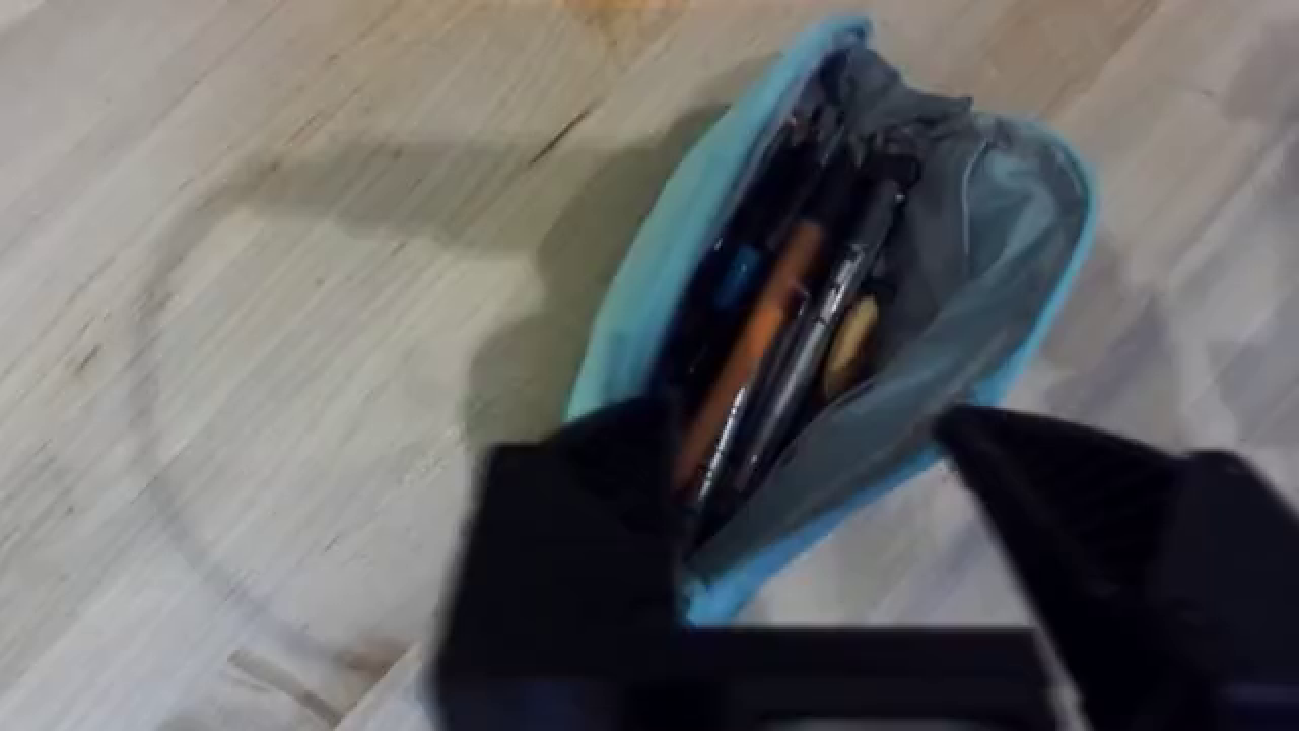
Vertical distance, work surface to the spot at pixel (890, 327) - 0.033 m
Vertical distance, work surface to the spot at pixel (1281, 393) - 0.000 m
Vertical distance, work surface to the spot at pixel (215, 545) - 0.000 m
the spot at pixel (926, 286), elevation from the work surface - 0.040 m
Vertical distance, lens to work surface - 0.272 m
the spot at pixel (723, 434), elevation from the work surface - 0.038 m
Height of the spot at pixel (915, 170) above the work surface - 0.034 m
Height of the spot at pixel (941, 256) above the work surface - 0.045 m
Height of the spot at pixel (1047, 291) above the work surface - 0.100 m
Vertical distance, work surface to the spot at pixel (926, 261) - 0.037 m
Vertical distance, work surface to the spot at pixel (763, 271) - 0.035 m
